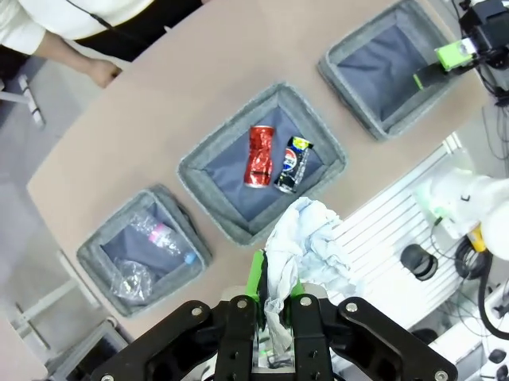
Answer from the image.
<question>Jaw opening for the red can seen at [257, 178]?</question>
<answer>4.4 cm</answer>
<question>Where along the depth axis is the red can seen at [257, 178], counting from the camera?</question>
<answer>57.5 cm</answer>
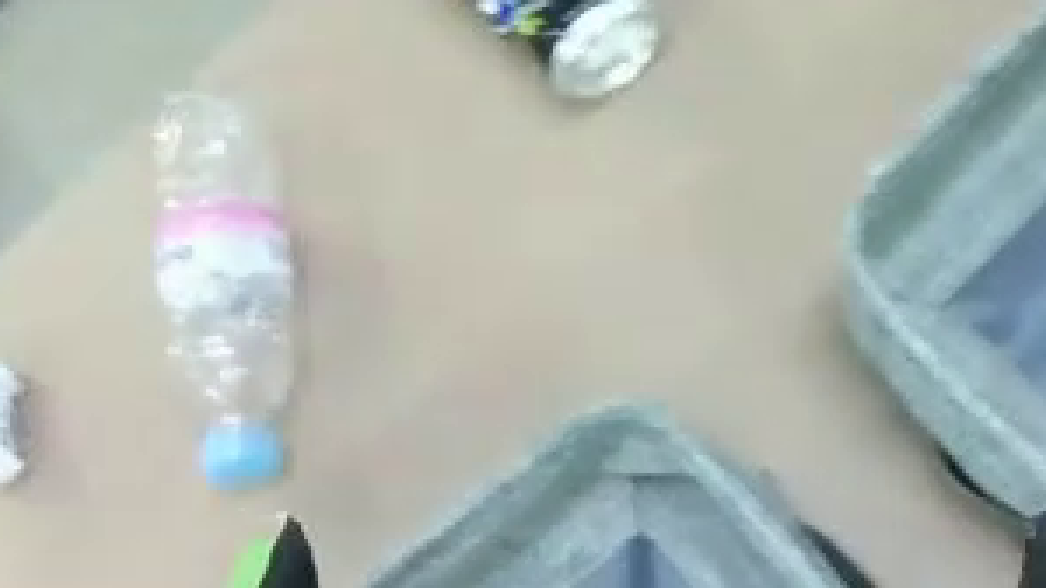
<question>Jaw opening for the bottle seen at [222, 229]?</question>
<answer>5.5 cm</answer>
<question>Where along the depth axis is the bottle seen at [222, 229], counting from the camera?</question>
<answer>49.3 cm</answer>
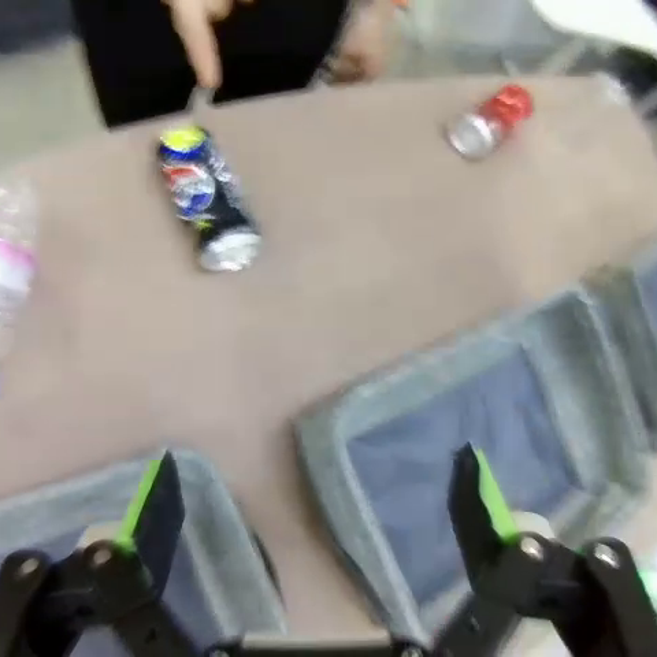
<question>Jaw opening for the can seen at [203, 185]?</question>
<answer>5.1 cm</answer>
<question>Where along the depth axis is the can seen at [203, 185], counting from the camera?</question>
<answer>36.6 cm</answer>
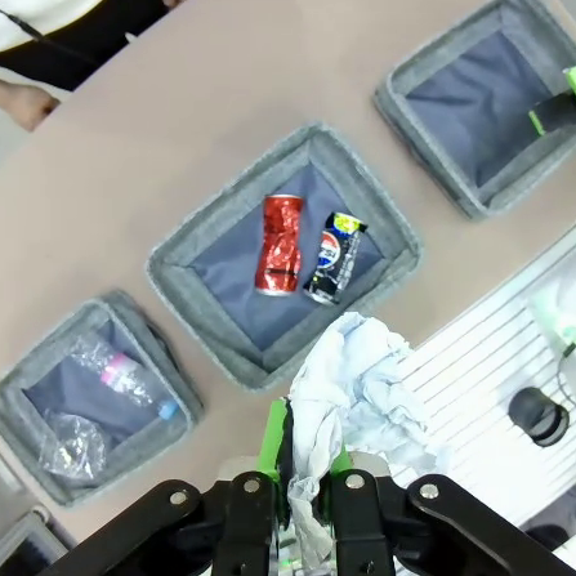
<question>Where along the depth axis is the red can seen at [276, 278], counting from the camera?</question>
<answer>57.4 cm</answer>
